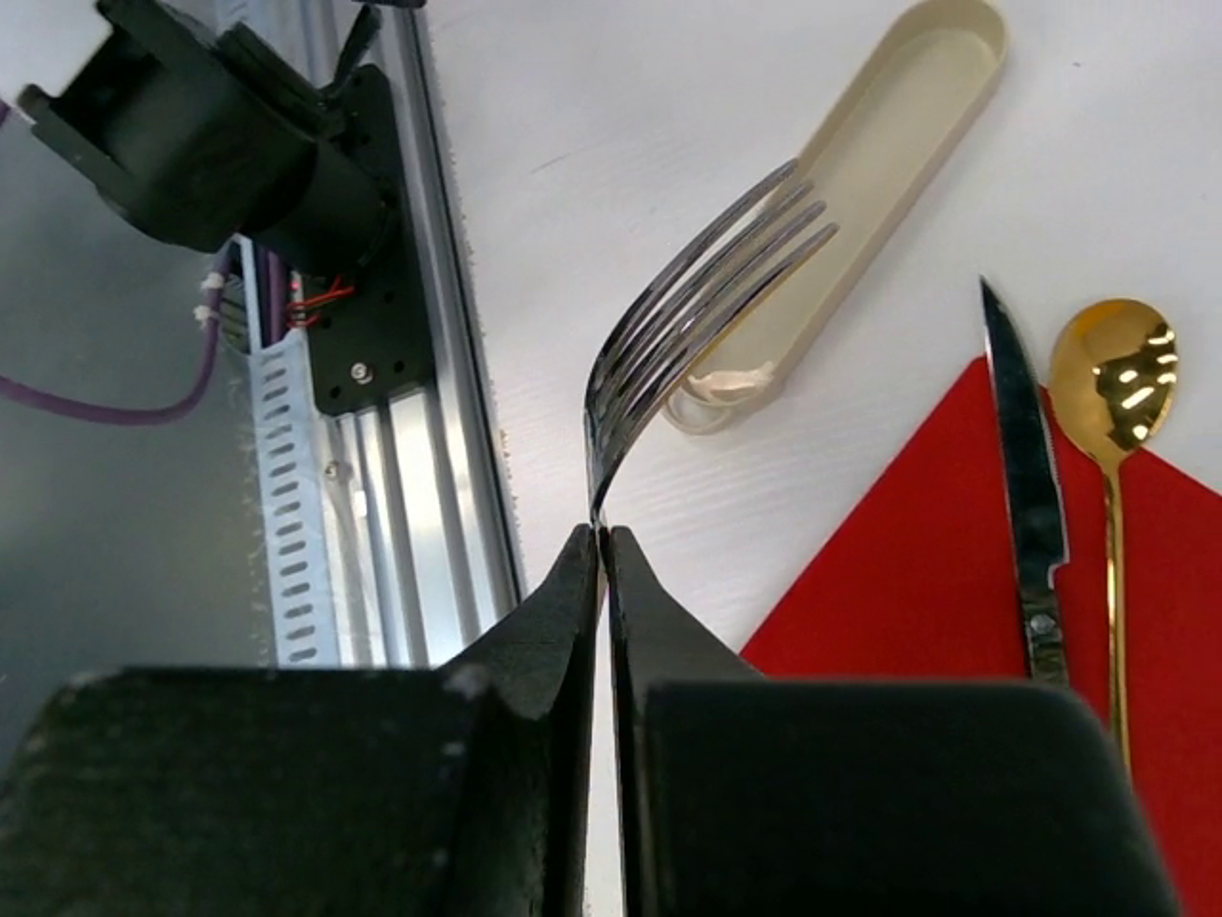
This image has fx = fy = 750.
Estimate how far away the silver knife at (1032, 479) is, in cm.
25.5
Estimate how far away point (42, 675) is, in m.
0.434
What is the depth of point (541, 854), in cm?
6.0
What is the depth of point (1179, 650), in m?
0.243
